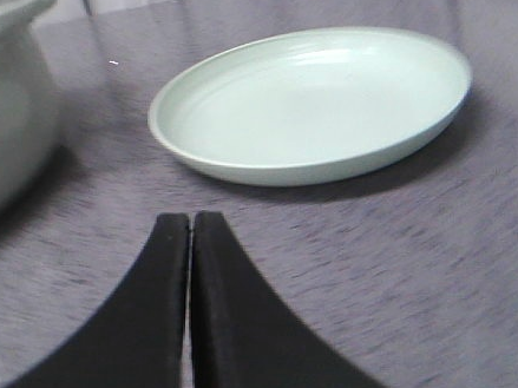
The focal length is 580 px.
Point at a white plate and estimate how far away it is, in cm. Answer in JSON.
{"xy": [322, 105], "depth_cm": 39.3}
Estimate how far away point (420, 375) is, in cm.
20.8
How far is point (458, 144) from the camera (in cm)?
33.0
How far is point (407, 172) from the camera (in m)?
0.32
